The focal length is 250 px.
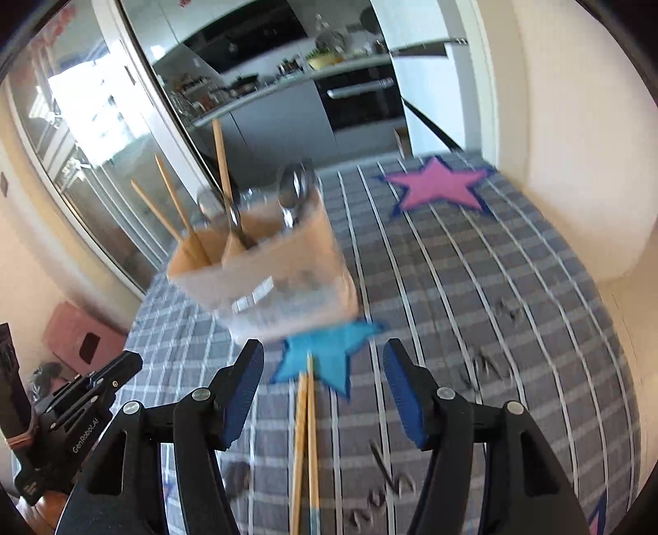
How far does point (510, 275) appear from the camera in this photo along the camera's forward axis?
22.9 cm

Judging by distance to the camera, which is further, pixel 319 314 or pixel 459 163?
pixel 459 163

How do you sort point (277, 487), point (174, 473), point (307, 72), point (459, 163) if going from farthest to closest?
point (307, 72) → point (459, 163) → point (174, 473) → point (277, 487)

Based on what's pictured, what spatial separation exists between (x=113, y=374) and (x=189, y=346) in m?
0.186

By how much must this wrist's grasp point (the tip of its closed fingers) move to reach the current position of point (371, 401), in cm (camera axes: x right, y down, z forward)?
(4.4, 7.1, 7.7)

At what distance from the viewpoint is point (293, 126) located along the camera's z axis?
1646 millimetres

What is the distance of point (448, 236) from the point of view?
0.983 ft

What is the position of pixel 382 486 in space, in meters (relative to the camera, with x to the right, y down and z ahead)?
(0.049, 0.167, 0.151)

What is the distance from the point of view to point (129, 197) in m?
0.571

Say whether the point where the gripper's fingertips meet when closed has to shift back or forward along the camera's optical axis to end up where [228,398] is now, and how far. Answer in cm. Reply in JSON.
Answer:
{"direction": "back", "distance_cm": 5.6}

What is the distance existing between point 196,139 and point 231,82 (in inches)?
23.01

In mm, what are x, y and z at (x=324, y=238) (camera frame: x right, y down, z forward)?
(2, -34, 198)

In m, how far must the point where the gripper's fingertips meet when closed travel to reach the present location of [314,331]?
0.148

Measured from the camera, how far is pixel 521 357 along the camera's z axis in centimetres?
17.3

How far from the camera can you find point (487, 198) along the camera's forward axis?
31.7 cm

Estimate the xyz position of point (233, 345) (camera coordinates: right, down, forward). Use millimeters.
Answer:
(-113, 82, 302)

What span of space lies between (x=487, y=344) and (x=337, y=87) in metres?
1.856

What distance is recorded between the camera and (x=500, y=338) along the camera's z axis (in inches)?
7.64

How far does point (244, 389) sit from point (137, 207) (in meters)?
0.795

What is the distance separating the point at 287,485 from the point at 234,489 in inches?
2.42

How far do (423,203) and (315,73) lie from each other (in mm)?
1653

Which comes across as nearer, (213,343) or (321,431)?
(321,431)

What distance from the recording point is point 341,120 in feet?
5.210

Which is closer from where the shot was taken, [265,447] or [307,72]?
[265,447]

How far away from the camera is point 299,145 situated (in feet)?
5.784

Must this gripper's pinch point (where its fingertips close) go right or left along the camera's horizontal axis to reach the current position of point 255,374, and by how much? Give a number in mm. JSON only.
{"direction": "left", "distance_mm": 29}

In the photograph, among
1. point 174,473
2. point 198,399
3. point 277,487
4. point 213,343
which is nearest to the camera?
point 198,399
